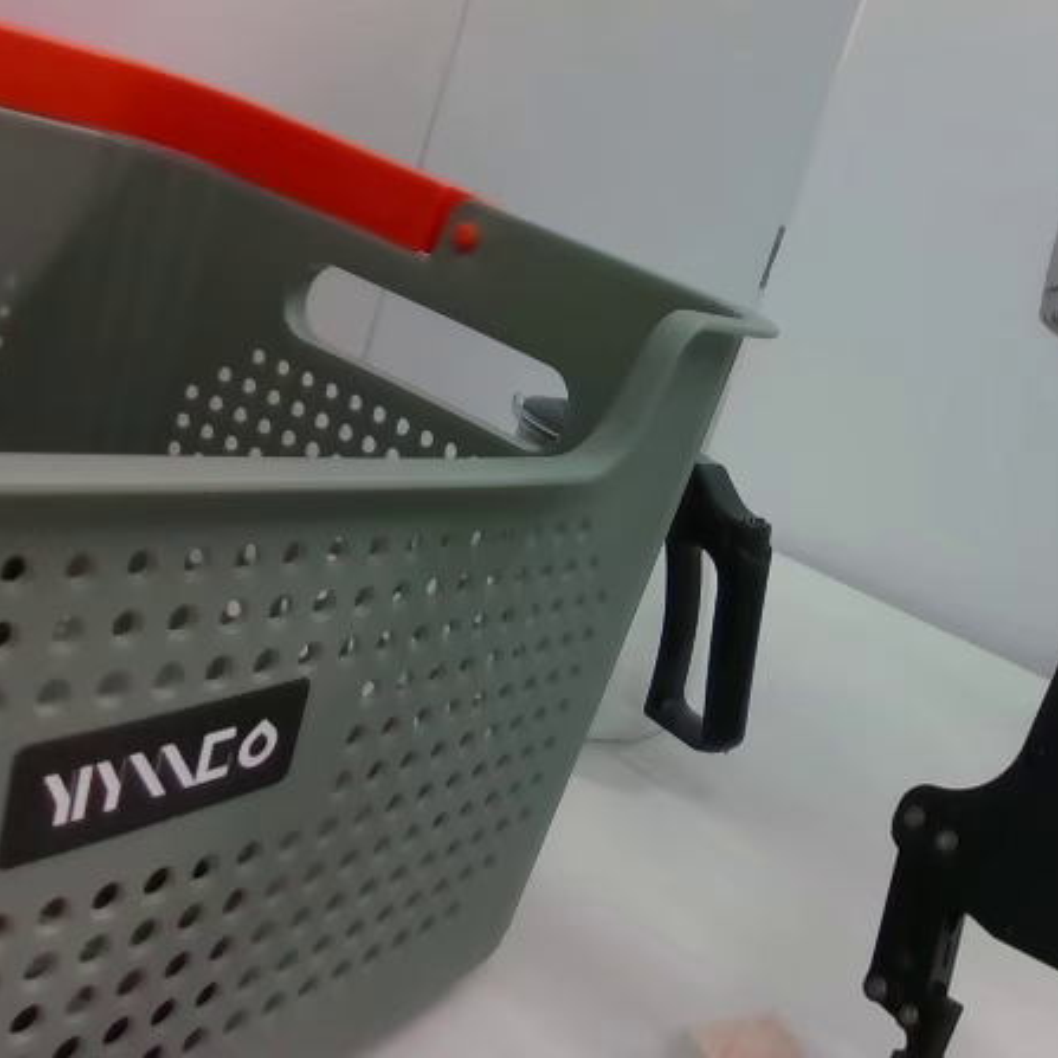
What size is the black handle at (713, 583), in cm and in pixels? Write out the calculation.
Real size ≈ 10.5 cm
Edge pixels: (688, 747), (729, 480)
Size in pixels = sqrt((729 - 688)^2 + (747 - 480)^2) = 270 px
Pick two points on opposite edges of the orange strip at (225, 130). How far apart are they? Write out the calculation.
Real size ≈ 2.2 cm
Edge pixels: (214, 163), (237, 98)
Size in pixels = sqrt((237 - 214)^2 + (163 - 98)^2) = 69 px
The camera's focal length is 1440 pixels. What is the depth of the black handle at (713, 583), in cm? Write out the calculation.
Distance = focal length * real size / size in pixels = 1440 * 10.5 / 270 = 56.0 cm
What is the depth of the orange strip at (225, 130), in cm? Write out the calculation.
Distance = focal length * real size / size in pixels = 1440 * 2.2 / 69 = 45.9 cm
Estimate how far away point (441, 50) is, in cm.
60.7
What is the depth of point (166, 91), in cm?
46.4
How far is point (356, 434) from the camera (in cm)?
45.6
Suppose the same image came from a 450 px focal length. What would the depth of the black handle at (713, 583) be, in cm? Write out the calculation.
Distance = focal length * real size / size in pixels = 450 * 10.5 / 270 = 17.5 cm
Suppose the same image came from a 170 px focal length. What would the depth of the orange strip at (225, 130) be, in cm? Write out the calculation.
Distance = focal length * real size / size in pixels = 170 * 2.2 / 69 = 5.4 cm
